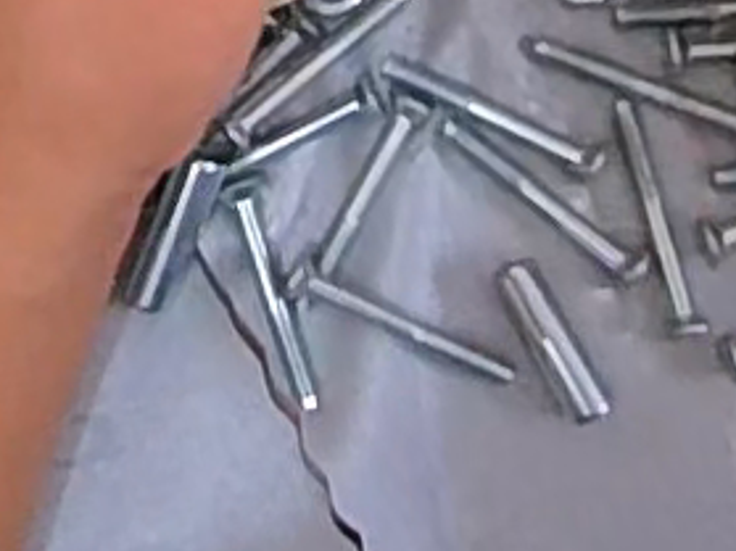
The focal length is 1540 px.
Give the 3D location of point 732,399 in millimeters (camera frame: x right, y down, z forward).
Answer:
(84, 28, 361)

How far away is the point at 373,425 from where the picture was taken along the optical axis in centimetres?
36.4

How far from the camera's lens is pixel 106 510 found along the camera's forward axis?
0.369m

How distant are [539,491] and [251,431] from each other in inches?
2.69

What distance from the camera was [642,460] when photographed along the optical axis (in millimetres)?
364

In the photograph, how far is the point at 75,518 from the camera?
36.9 centimetres

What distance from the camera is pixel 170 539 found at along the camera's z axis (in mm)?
367

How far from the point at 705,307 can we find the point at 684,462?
3.7cm

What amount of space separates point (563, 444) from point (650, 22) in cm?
10.0

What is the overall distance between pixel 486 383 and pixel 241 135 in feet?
0.266

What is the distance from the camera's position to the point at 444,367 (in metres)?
0.362

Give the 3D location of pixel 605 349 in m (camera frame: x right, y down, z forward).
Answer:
(0.055, 0.017, 0.364)

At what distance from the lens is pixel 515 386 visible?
1.193 ft

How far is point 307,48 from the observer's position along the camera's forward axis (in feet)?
1.176

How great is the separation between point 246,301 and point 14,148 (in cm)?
9.9

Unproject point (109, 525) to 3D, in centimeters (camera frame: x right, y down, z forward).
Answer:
(-6.1, 5.9, 36.9)

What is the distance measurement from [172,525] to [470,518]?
0.229 feet

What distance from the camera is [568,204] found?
1.176ft
